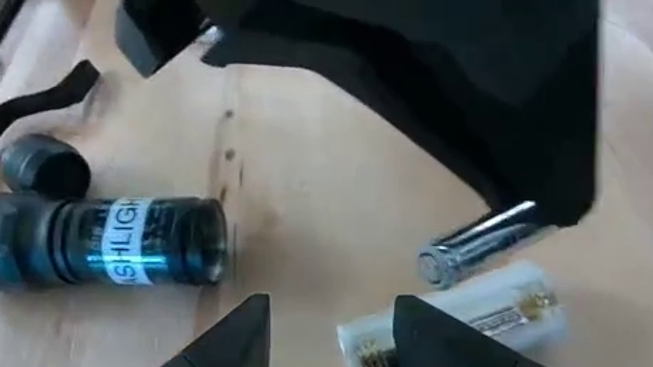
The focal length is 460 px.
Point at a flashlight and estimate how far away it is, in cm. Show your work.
Pixel: (71, 241)
Endpoints: (72, 199), (74, 283)
Apparent span = √((74 − 72)² + (283 − 199)²) = 84 px
Real span ≈ 2.7 cm
Distance = focal length × real span ÷ apparent span = 460 × 2.7 ÷ 84 = 14.8 cm
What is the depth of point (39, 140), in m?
0.176
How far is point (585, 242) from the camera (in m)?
0.138
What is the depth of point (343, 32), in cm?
8.2
